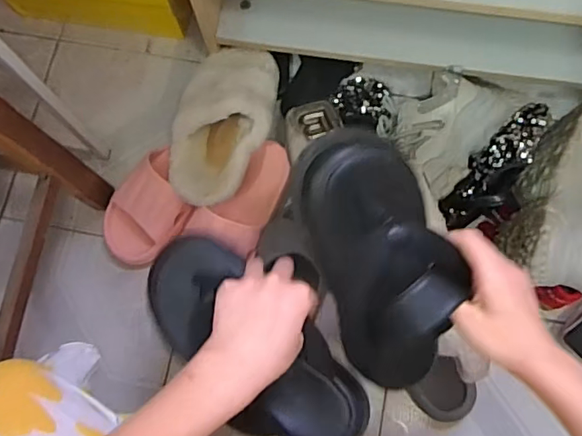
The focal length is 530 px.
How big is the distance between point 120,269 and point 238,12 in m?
0.411

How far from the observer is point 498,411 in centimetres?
71.0

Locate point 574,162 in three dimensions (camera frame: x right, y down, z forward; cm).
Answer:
(33.6, -6.5, 62.3)

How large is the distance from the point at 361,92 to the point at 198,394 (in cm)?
55.8

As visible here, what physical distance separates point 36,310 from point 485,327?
616 mm

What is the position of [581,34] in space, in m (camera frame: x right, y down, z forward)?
(0.410, -0.259, 0.740)

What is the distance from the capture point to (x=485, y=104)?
0.701m

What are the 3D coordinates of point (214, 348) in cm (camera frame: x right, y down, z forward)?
(-5.5, 9.4, 38.3)

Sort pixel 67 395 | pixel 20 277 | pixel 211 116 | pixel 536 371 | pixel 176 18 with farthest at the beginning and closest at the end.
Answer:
pixel 176 18 > pixel 211 116 > pixel 20 277 > pixel 67 395 > pixel 536 371

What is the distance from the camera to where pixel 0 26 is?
0.878 m

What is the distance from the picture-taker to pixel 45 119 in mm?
847

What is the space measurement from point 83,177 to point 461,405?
0.580m

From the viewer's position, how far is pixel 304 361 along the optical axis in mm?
492

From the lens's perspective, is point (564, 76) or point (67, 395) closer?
point (67, 395)

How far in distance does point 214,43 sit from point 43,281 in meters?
0.424

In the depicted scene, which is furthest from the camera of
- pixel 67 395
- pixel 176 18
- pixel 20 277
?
pixel 176 18

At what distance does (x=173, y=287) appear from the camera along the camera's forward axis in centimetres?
51.9

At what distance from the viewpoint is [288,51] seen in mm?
815

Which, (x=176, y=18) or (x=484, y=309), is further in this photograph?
(x=176, y=18)

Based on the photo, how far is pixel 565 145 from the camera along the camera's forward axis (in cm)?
62.5

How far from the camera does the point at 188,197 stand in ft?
2.350

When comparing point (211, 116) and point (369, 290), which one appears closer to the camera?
point (369, 290)

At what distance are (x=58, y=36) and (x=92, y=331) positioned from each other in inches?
19.32
